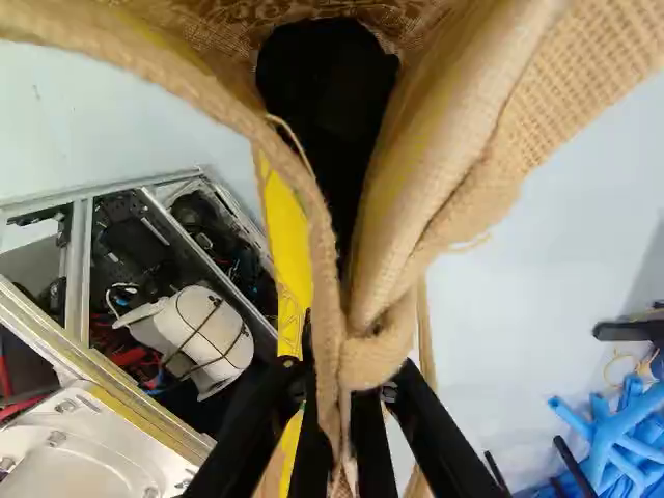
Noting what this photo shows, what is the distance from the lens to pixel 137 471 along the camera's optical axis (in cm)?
26.5

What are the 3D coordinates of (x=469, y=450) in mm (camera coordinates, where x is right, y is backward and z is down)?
(46, -86, 68)

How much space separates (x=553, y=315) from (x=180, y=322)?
3.649 ft

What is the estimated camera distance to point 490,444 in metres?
1.143

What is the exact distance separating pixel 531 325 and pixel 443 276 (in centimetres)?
40.4

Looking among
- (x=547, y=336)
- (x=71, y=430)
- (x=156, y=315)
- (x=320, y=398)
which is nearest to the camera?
(x=320, y=398)

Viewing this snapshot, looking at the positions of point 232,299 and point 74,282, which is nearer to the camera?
point 74,282

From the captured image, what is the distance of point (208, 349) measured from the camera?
355 millimetres

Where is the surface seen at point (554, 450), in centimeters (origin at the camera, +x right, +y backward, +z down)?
(107.0, -118.6, 96.4)

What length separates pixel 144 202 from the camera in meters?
0.395

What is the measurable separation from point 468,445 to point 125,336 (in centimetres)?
45.0

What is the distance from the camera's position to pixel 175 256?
42.8 centimetres

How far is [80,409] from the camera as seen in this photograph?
22.8cm

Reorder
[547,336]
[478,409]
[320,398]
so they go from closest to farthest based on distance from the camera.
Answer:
[320,398] < [547,336] < [478,409]

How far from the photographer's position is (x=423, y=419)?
97 mm

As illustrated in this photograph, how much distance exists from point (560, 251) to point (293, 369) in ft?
3.170

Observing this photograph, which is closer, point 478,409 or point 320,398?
point 320,398

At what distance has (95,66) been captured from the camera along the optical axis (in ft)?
1.884

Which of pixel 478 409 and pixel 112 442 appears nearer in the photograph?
pixel 112 442

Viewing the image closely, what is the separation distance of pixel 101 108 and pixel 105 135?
0.064 m

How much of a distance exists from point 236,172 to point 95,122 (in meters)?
0.368

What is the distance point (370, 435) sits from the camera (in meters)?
0.092

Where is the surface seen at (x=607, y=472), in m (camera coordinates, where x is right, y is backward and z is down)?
(1.149, -0.980, 0.924)
